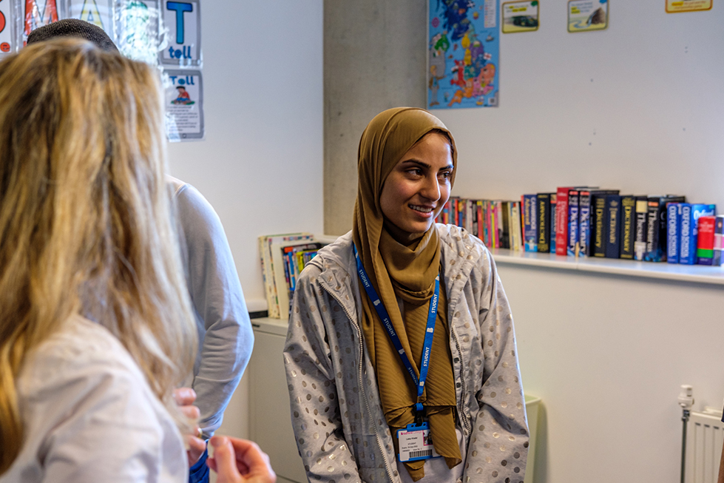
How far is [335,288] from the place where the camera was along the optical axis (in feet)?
5.54

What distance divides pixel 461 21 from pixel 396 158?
2.15 meters

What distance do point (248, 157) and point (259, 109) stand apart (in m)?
0.28

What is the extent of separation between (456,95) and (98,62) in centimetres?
308

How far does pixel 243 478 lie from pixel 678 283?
216cm

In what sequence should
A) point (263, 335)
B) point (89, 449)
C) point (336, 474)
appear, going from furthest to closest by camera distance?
point (263, 335) → point (336, 474) → point (89, 449)

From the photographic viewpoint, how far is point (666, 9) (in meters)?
2.86

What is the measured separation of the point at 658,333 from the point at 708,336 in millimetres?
181

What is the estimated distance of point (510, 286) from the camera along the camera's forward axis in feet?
10.00

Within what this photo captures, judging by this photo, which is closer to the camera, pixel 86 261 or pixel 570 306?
pixel 86 261

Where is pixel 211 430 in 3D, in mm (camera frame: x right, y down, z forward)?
(-371, 466, 1602)

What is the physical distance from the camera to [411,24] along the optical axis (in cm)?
369

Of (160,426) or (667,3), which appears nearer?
(160,426)

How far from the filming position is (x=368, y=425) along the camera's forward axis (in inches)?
65.3

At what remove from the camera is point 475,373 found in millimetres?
1723

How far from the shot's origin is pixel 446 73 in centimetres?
365

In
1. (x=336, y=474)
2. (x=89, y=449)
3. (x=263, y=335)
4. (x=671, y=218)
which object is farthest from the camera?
(x=263, y=335)

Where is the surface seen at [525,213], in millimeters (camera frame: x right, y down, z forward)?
(810, -139, 3233)

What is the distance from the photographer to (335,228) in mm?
3882

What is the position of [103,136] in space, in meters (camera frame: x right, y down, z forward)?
(-0.28, -0.11, 0.71)

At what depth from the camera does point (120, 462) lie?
2.01ft

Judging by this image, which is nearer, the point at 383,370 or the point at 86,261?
the point at 86,261

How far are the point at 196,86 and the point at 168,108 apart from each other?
19cm
